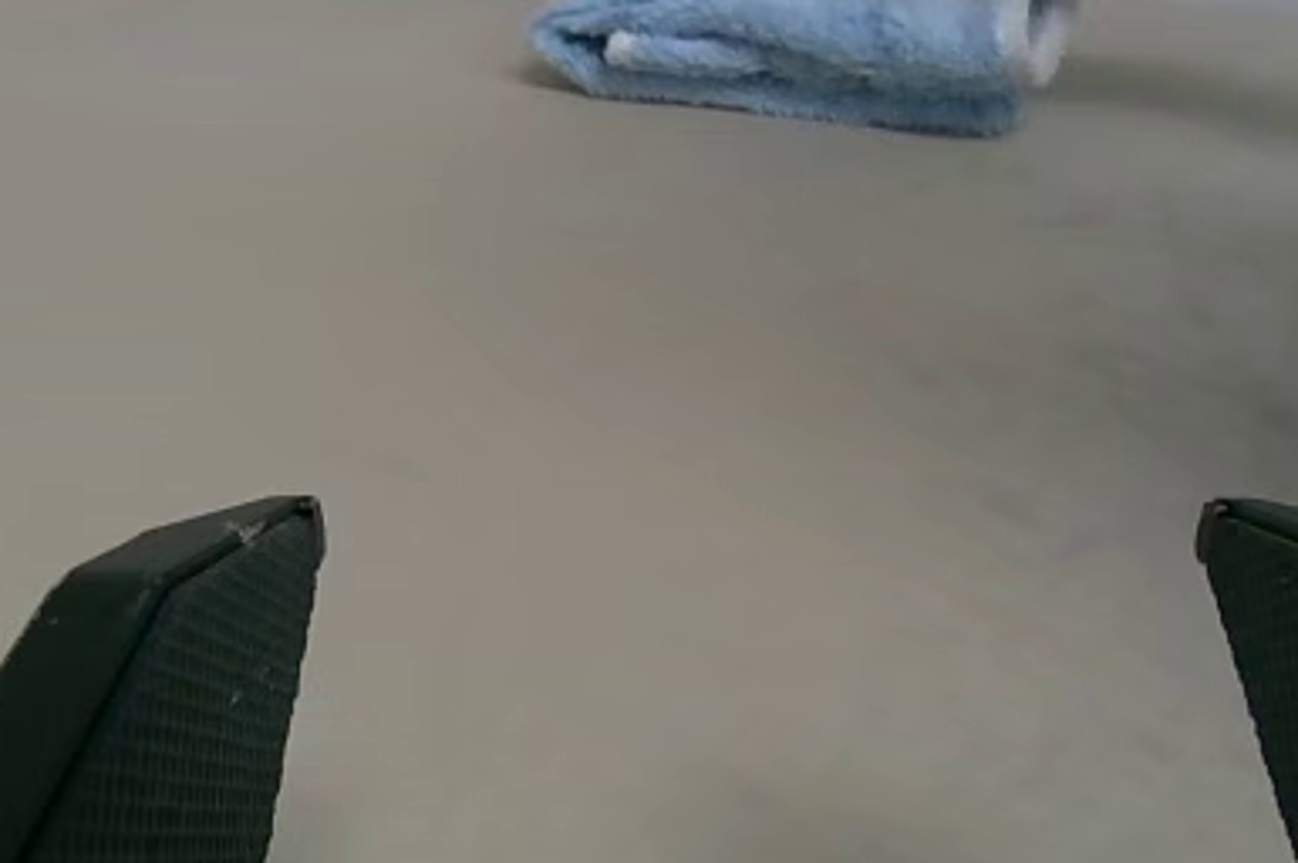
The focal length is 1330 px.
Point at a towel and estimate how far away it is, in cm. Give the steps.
Pixel: (911, 8)
Endpoints: (544, 10), (1073, 10)
Size in pixels = 1073 - 544 = 529 px
True size ≈ 16.4 cm
Depth = focal length * true size / size in pixels = 1330 * 16.4 / 529 = 41.2 cm
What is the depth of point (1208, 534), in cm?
10.5
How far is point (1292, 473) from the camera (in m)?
0.233
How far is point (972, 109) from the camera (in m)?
0.396
